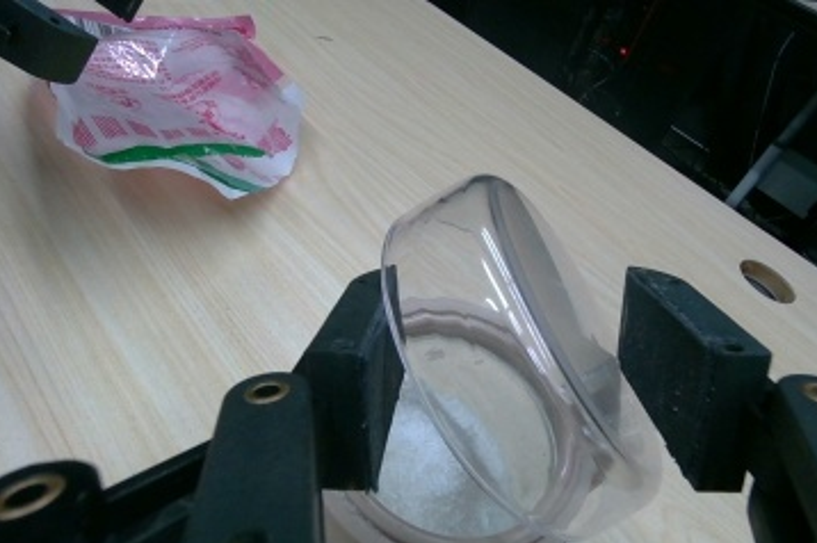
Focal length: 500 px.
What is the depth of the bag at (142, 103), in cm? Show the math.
Physical span ≈ 13.5 cm
Endpoints: (55, 100), (301, 109)
Apparent span = sqrt((301 - 55)^2 + (109 - 100)^2) = 246 px
Distance from the camera = focal length * physical span / apparent span = 500 * 13.5 / 246 = 27.4 cm
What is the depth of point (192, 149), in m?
0.24
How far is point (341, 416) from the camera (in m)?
0.07
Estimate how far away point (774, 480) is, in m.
0.07
